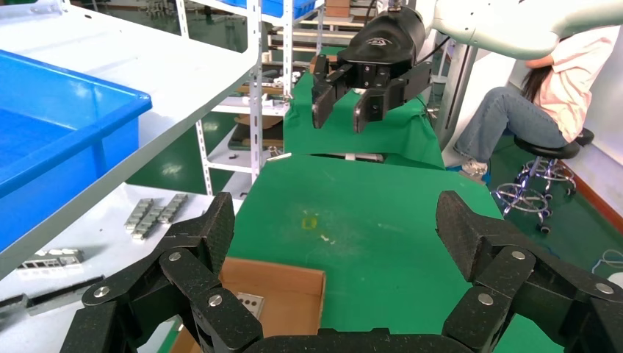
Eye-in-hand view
Prompt: Depth to pixel (552, 245), please.
Response: Pixel (552, 245) sits 1.95 metres from the camera.

Prompt: closest to cam between pixel (380, 167) and pixel (194, 137)?
Response: Checking pixel (380, 167) against pixel (194, 137), the one with less depth is pixel (380, 167).

Prompt: farther from camera: pixel (569, 148) or pixel (120, 87)?
Response: Seen from the camera, of pixel (569, 148) and pixel (120, 87) the further one is pixel (569, 148).

